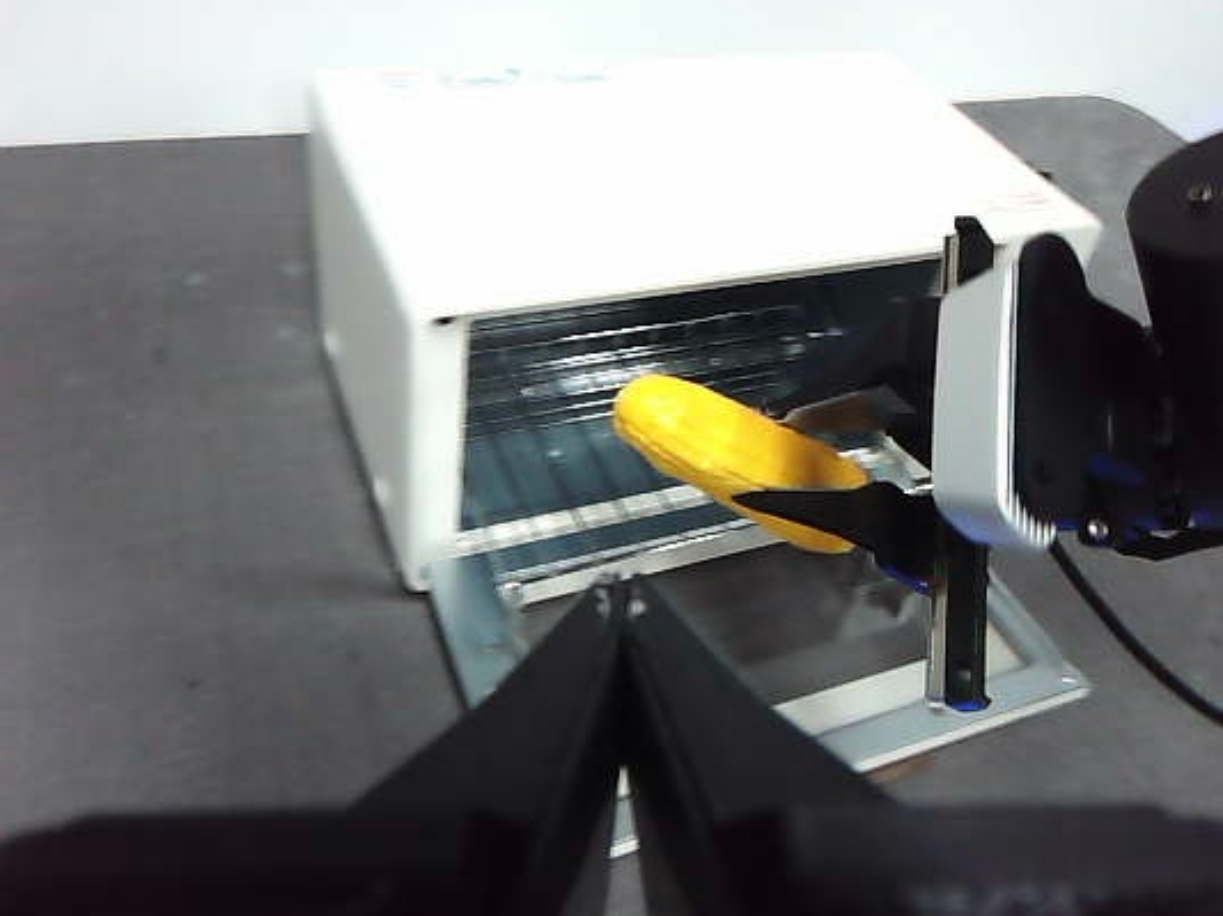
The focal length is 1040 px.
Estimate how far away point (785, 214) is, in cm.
48.3
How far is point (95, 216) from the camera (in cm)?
74.1
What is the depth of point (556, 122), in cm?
52.3
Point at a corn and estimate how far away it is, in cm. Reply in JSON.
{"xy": [698, 437], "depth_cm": 34.9}
